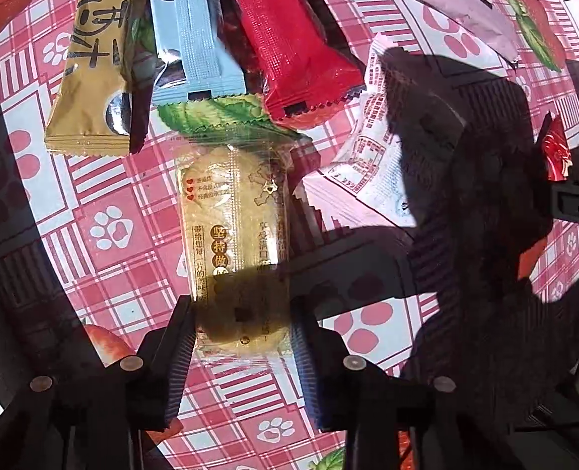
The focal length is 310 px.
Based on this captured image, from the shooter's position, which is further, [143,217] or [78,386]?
[143,217]

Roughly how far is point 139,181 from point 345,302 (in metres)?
0.102

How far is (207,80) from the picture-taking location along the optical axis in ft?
0.328

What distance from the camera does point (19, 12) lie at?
84mm

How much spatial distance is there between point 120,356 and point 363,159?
139 millimetres

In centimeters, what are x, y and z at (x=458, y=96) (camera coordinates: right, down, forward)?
(9.4, -7.2, 13.7)

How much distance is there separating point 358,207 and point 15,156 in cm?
16.0

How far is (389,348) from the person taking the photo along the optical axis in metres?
0.143

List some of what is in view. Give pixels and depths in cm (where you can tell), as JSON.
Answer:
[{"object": "gold packet", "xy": [93, 69], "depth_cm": 9.3}, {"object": "pink packet", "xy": [460, 4]}, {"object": "white printed packet", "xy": [370, 181]}, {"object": "light blue packet", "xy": [184, 15]}, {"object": "red packet", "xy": [284, 34]}, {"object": "clear-wrapped yellow pastry", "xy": [234, 230]}]

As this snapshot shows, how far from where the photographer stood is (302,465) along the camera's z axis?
0.469 feet

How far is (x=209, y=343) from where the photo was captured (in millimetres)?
107

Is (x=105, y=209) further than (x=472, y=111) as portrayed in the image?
No

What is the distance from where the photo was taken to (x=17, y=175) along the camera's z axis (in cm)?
9.9

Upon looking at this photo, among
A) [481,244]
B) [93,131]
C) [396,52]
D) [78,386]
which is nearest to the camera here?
[78,386]

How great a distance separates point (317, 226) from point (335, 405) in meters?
0.076

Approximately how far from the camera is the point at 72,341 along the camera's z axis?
11.3 centimetres

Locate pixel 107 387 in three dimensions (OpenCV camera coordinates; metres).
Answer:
(-0.043, 0.038, 0.060)

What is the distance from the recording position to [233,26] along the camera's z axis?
100mm
